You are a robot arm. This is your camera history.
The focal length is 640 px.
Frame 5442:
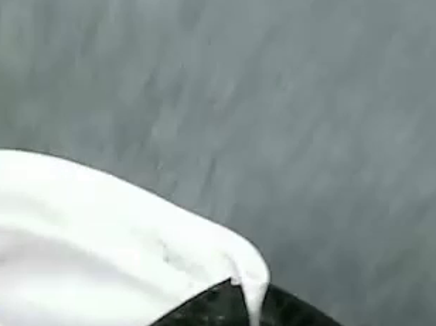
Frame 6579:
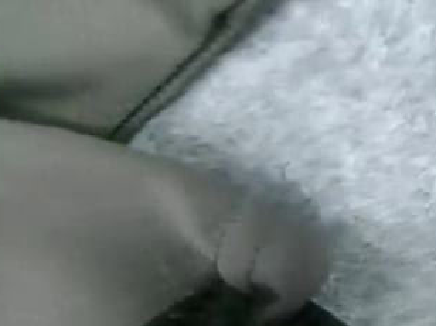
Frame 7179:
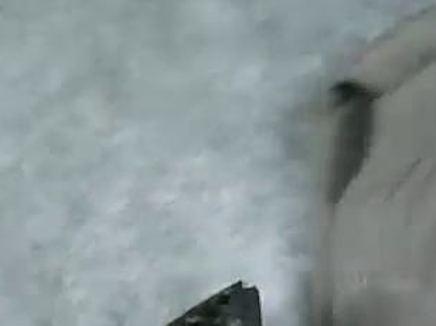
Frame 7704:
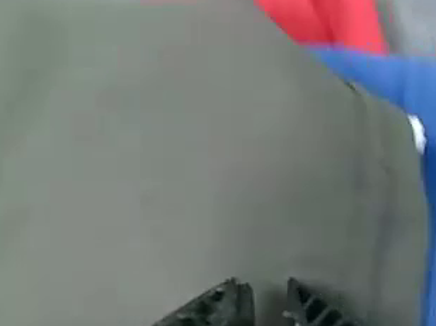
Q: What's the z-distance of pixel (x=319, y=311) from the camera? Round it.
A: 0.13 metres
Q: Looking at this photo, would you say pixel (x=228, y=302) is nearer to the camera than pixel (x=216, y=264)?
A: Yes
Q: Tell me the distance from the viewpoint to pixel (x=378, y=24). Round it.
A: 0.22 metres
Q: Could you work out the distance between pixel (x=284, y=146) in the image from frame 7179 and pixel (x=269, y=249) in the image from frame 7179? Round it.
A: 0.03 metres
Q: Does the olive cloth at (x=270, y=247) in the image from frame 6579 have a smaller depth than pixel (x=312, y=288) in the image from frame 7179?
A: Yes
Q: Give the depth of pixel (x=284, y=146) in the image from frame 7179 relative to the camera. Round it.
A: 0.14 metres
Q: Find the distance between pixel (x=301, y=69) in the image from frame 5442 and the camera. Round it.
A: 0.33 metres
